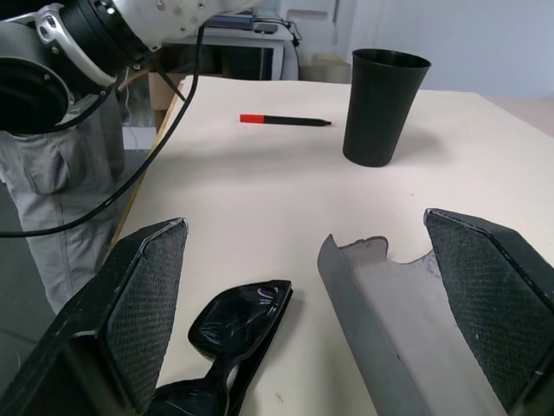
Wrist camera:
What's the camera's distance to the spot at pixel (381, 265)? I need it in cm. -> 26.8
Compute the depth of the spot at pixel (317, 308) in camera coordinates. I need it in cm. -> 23.3
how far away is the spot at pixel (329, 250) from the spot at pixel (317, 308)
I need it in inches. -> 1.6
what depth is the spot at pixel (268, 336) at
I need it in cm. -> 19.8
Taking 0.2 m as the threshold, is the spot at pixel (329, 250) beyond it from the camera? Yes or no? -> Yes
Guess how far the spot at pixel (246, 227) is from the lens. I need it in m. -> 0.296
